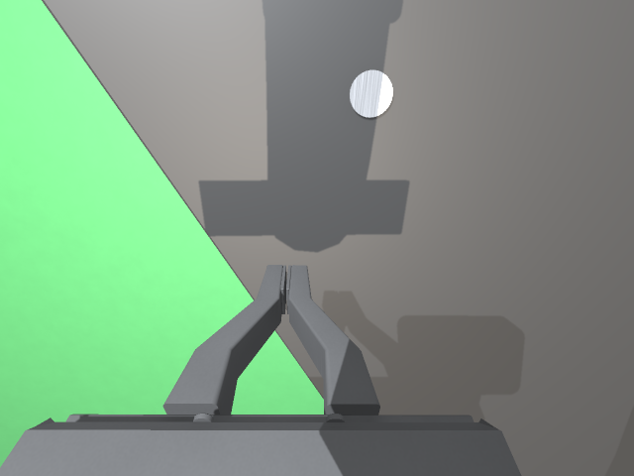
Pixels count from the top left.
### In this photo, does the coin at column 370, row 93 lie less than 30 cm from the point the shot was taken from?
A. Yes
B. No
A

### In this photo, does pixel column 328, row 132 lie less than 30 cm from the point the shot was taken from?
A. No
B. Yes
B

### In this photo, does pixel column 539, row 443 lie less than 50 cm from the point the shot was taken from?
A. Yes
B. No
A

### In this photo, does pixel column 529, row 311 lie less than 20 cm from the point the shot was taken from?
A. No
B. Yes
A

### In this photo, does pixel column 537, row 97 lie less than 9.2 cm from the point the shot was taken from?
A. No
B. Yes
A

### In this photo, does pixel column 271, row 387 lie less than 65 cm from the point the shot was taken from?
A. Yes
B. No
B

